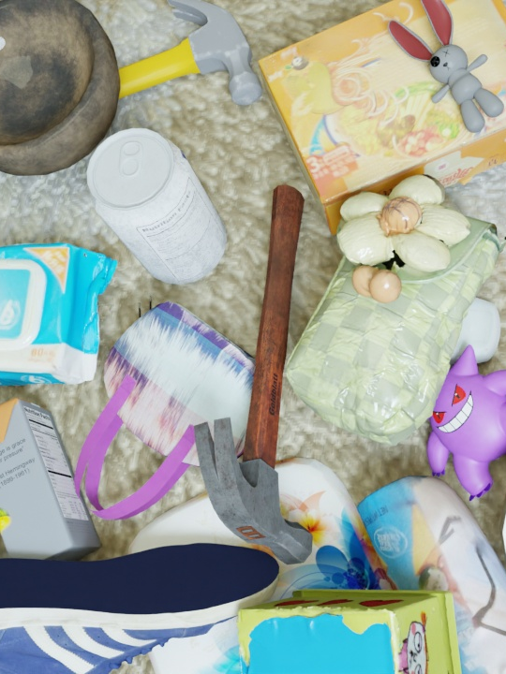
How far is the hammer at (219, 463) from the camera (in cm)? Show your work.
Edge pixels: (276, 186), (284, 564)
Physical size across the view ≈ 28.1 cm
Size in the image = √((284 − 276)² + (564 − 186)²) = 378 px
Focal length ≈ 860 px
Depth = focal length × physical size / size in the image = 860 × 28.1 / 378 = 63.9 cm
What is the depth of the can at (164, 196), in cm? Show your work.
Edge pixels: (107, 136), (205, 277)
Physical size across the view ≈ 13.5 cm
Size in the image = √((205 − 107)² + (277 − 136)²) = 172 px
Depth = focal length × physical size / size in the image = 860 × 13.5 / 172 = 67.5 cm
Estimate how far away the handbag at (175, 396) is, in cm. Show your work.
Edge pixels: (174, 302), (113, 520)
Physical size across the view ≈ 17.7 cm
Size in the image = √((174 − 113)² + (520 − 302)²) = 226 px
Depth = focal length × physical size / size in the image = 860 × 17.7 / 226 = 67.4 cm
